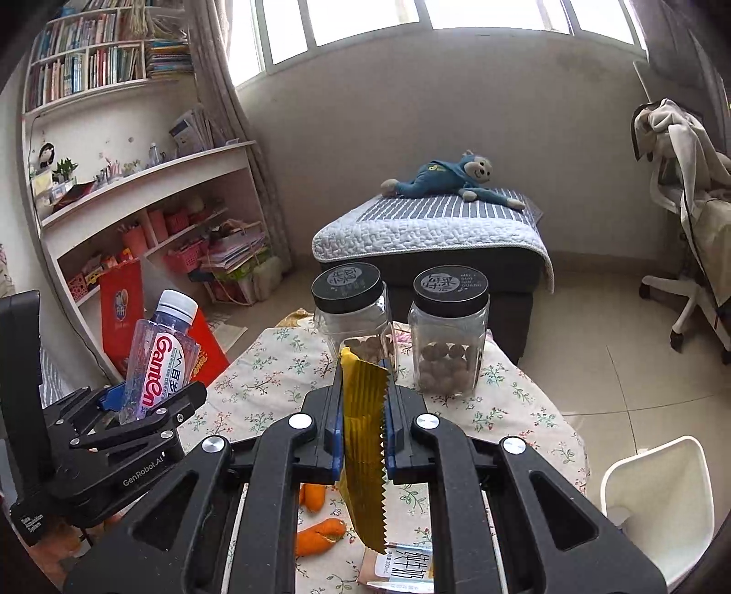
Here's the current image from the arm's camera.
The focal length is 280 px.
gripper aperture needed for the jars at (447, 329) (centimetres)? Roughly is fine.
Approx. 9 cm
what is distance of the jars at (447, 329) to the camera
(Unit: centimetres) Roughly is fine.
Approx. 31 cm
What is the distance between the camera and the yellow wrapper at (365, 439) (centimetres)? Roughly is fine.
Approx. 9 cm
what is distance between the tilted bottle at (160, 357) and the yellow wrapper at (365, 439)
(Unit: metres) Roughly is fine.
Approx. 0.14 m
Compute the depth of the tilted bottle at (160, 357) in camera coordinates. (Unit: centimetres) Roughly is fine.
Approx. 14 cm
